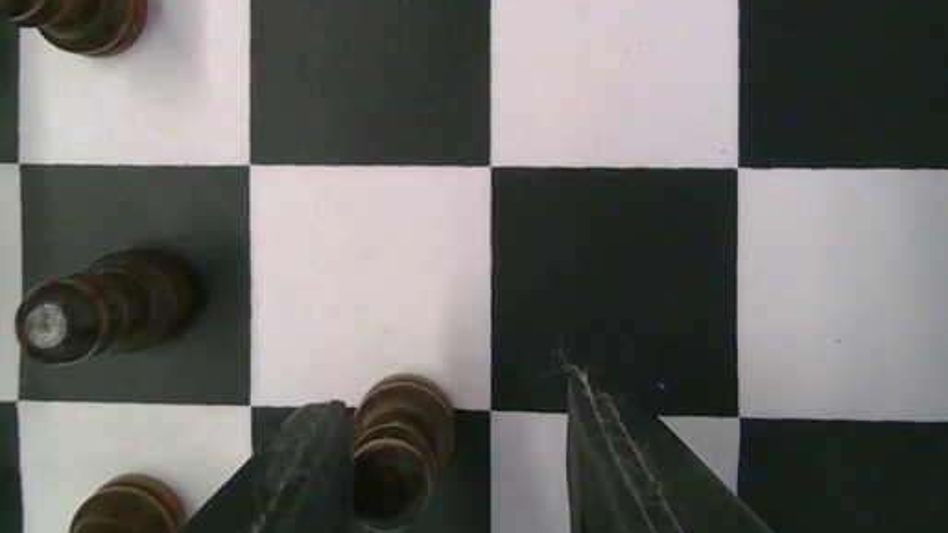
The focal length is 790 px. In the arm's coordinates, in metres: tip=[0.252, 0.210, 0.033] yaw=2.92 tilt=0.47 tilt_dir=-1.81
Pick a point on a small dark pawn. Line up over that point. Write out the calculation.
Small dark pawn: pixel (128, 517)
Going straight down, the gripper lands at: (477, 391)
Offset right in the image ~ -0.052 m
Offset up in the image ~ -0.017 m
Image right, in the arm's axes = (cos(yaw), sin(yaw)) = (cos(2.92), sin(2.92)) = (-0.976, 0.220)
Image up, in the arm's axes = (-sin(yaw), cos(yaw)) = (-0.220, -0.976)
Move = offset right * image right + offset up * image up = -0.052 * (-0.976, 0.220) + (-0.017) * (-0.220, -0.976) = (0.054, 0.005) m
New position = tip + move = (0.252, 0.210) + (0.054, 0.005) = (0.306, 0.215) m
Distance to move = sqrt(0.054**2 + 0.005**2) = 0.054 m
Lined up already (within 0.02 m)? 0.054 >= 0.02, so no
